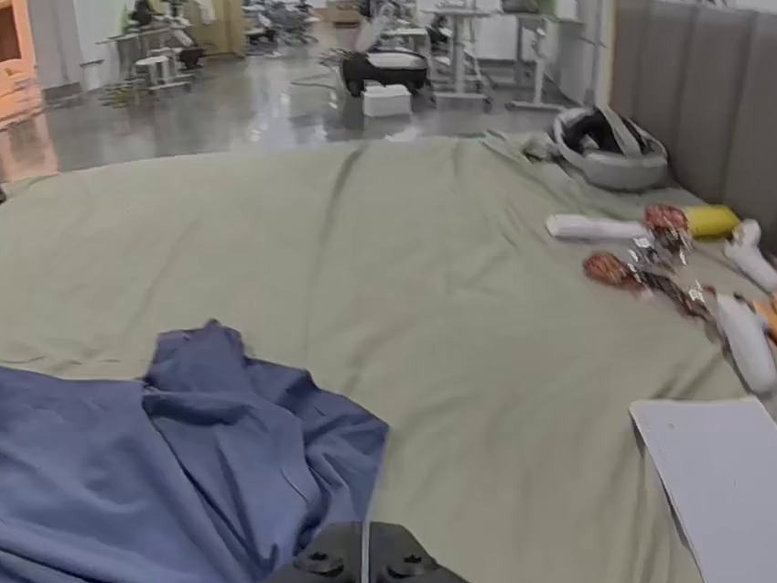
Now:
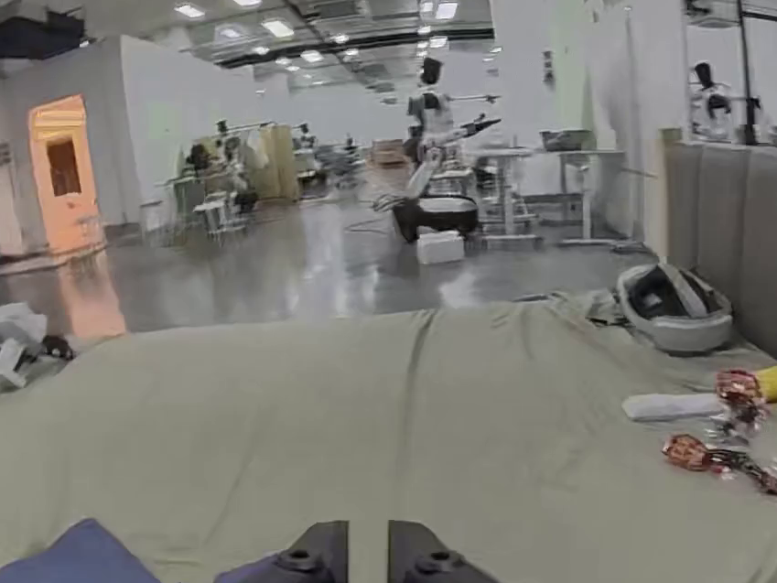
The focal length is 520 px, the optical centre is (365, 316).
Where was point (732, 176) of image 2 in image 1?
[678, 29]
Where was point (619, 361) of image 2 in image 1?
[550, 191]
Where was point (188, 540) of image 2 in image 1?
[102, 341]
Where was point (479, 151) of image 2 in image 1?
[434, 9]
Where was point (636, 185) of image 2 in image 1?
[592, 54]
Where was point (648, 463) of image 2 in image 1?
[568, 277]
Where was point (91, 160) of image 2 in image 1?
[30, 24]
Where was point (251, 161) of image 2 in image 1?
[197, 17]
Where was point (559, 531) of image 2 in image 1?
[470, 329]
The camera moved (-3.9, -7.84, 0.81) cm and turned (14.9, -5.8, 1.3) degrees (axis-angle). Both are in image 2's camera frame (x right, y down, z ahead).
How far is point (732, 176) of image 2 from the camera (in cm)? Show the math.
In image 1: (678, 29)
Lens distortion: too large to triangulate
Estimated depth ≈ 78.7 cm
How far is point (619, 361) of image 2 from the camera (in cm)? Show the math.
In image 1: (550, 191)
Lens distortion: too large to triangulate
Estimated depth ≈ 81.8 cm
